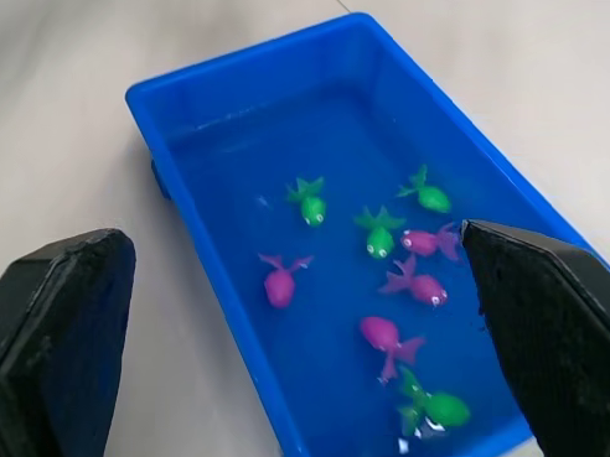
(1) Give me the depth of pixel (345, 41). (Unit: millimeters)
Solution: Maybe 354 millimeters.
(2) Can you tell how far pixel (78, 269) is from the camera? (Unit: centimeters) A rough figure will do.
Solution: The depth is 7 centimeters.
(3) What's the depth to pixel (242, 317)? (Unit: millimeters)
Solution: I'd estimate 233 millimeters.
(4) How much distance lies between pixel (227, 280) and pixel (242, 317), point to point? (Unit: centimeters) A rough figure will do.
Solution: Around 2 centimeters.
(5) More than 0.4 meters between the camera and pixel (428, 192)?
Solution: no
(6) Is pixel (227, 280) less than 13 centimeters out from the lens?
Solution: no
